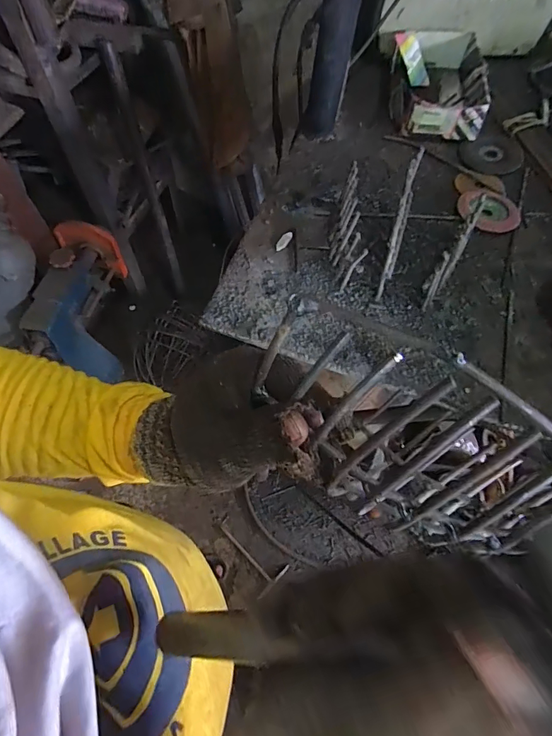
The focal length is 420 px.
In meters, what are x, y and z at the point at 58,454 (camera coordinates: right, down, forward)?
(-0.155, 0.062, 0.295)

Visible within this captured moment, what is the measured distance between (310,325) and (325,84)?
384 millimetres

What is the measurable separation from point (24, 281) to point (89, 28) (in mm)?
642

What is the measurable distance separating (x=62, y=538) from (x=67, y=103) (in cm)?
107.4

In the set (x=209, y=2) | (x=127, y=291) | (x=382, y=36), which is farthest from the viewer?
(x=127, y=291)

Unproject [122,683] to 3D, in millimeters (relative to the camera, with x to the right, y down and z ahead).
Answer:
(-90, 185, 246)

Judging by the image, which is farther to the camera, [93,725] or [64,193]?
[64,193]

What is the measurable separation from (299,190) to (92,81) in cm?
82.4

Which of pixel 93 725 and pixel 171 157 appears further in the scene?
pixel 171 157

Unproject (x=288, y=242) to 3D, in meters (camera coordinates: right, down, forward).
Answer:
(0.017, -0.178, 0.587)

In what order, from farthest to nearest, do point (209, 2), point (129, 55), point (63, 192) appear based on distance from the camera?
point (63, 192), point (129, 55), point (209, 2)

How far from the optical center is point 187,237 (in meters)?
1.64

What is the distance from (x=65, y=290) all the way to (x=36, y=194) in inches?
18.73

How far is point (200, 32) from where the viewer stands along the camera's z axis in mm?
938

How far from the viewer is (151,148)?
1.27 meters

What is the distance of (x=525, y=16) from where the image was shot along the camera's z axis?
751 millimetres

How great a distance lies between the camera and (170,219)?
160.0cm

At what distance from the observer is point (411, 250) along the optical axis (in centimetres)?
59.8

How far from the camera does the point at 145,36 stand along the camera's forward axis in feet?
3.33

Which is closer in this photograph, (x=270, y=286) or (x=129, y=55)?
(x=270, y=286)

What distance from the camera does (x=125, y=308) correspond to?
163.9cm

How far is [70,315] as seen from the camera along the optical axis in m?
1.14

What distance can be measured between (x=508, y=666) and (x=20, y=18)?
113.0 centimetres
